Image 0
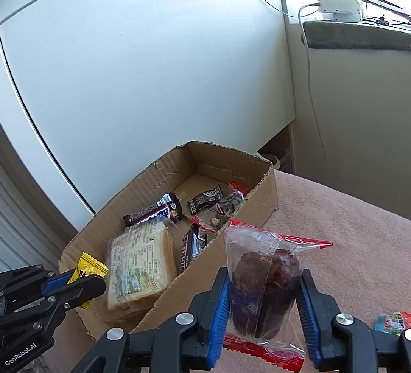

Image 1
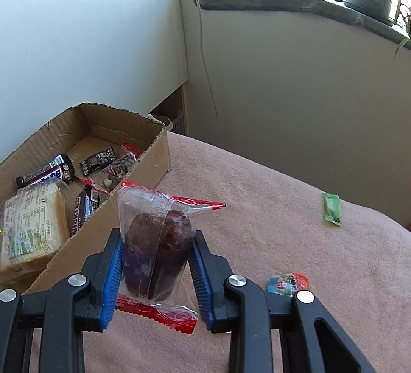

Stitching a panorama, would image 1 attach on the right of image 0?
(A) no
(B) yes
(B) yes
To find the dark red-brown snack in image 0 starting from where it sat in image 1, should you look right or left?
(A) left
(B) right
(B) right
